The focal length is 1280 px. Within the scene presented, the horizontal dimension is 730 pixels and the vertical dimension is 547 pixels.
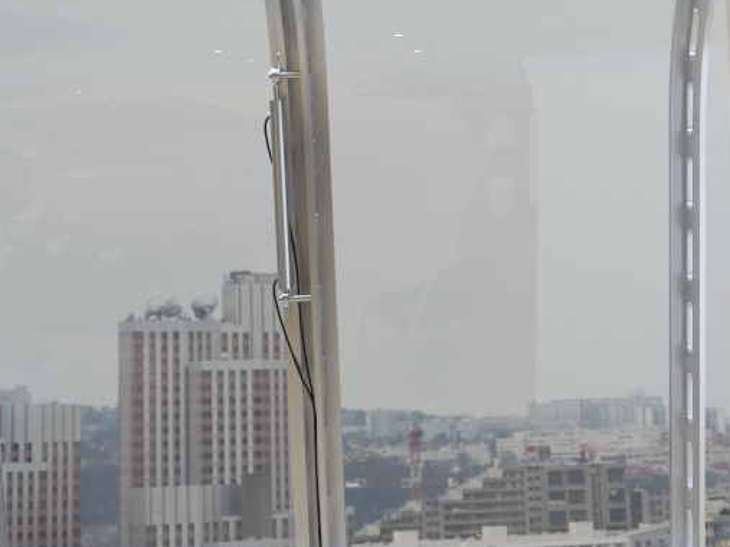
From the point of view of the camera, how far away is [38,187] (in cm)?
535

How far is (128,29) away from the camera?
513 cm

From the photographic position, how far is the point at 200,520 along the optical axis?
5.51 meters

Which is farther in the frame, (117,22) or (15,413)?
(15,413)

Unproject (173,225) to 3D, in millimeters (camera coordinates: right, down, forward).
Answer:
(-793, -199, 5352)

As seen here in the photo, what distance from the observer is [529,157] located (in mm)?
5259

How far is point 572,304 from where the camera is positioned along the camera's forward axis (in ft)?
17.5

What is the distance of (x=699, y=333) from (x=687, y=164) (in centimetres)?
70

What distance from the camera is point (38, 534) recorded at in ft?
18.2

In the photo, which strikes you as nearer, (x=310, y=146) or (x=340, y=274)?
(x=310, y=146)

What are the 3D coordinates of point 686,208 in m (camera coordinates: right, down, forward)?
(1.32, -0.27, 5.21)

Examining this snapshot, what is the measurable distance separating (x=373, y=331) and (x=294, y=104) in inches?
39.3

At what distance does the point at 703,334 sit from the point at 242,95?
6.87 ft

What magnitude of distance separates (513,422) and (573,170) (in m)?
1.10

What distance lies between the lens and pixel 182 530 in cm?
552

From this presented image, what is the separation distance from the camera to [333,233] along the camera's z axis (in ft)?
17.4

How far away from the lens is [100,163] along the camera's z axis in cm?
533

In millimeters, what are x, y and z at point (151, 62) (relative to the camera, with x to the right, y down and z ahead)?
(-856, -848, 5211)

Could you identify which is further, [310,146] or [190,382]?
[190,382]

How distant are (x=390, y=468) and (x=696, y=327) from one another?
1.42 meters

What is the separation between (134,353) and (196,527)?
80 centimetres
